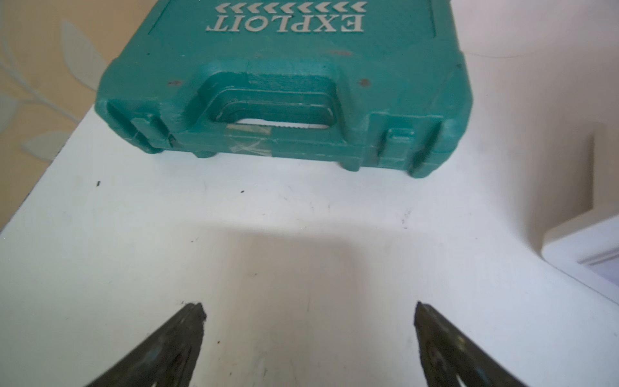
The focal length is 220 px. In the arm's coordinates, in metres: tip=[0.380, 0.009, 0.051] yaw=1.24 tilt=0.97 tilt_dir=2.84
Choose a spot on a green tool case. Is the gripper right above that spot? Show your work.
Green tool case: at (355, 70)
Going straight down, the gripper lands at: (311, 315)
Gap right in the picture ≈ 0.030 m
Gap up in the picture ≈ 0.125 m
Picture right, in the arm's axes = (cos(yaw), sin(yaw)) = (cos(1.24), sin(1.24)) = (0.325, 0.946)
Picture up, in the arm's axes = (-sin(yaw), cos(yaw)) = (-0.946, 0.325)
Move = gap right · picture right + gap up · picture up = 0.030 · (0.325, 0.946) + 0.125 · (-0.946, 0.325) = (-0.108, 0.069) m
New position = tip + move = (0.380, 0.009) + (-0.108, 0.069) = (0.272, 0.078) m
Length of the move = √((-0.108)² + 0.069²) = 0.128 m
Lined up (within 0.02 m)? 0.128 ≥ 0.02, so no
